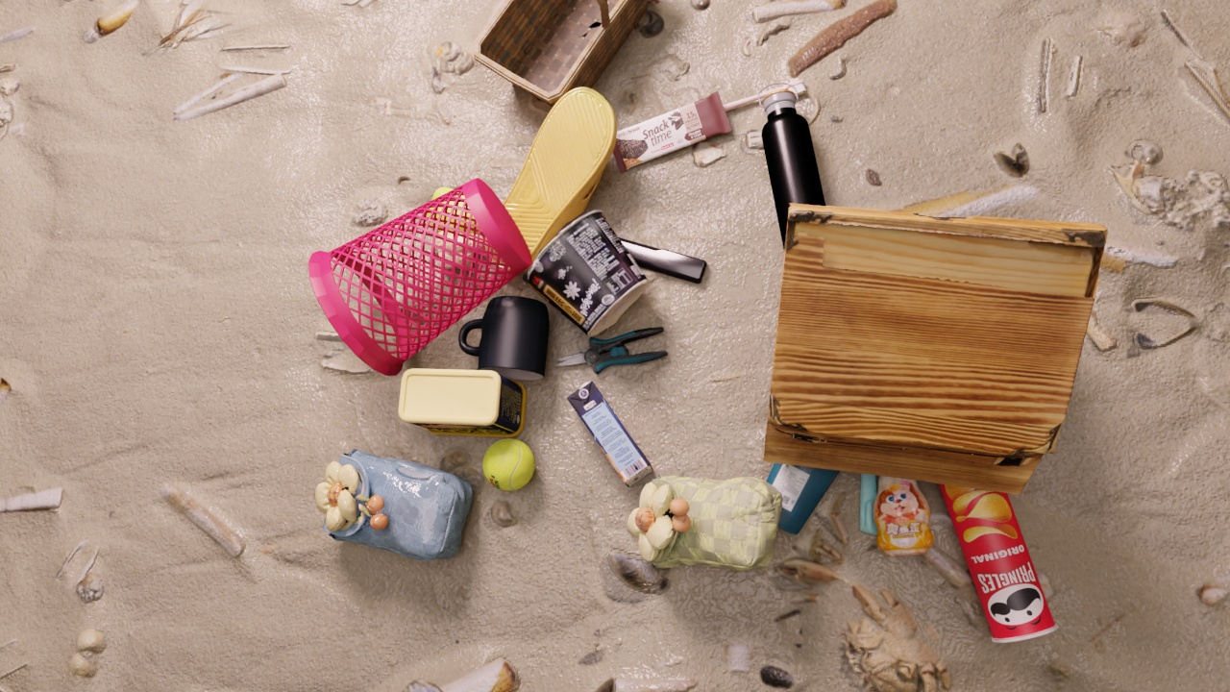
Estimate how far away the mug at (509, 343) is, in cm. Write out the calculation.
Edges: (458, 337), (549, 337)
Real size parallel to the image plane ≈ 11.7 cm
Apparent size = 549 - 458 = 91 px
Focal length ≈ 880 px
Distance from the camera = focal length · real size / apparent size = 880 · 11.7 / 91 = 113.1 cm
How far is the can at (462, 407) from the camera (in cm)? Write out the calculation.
Edges: (398, 401), (526, 407)
Real size parallel to the image plane ≈ 16.2 cm
Apparent size = √((526 - 398)² + (407 - 401)²) = 128 px
Distance from the camera = focal length · real size / apparent size = 880 · 16.2 / 128 = 111.4 cm
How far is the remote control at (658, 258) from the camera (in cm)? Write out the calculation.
Edges: (621, 242), (706, 267)
Real size parallel to the image plane ≈ 11.6 cm
Apparent size = √((706 - 621)² + (267 - 242)²) = 89 px
Distance from the camera = focal length · real size / apparent size = 880 · 11.6 / 89 = 114.7 cm
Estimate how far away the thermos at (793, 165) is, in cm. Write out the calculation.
Edges: (761, 99), (786, 230)
Real size parallel to the image plane ≈ 16.9 cm
Apparent size = √((786 - 761)² + (230 - 99)²) = 133 px
Distance from the camera = focal length · real size / apparent size = 880 · 16.9 / 133 = 111.8 cm
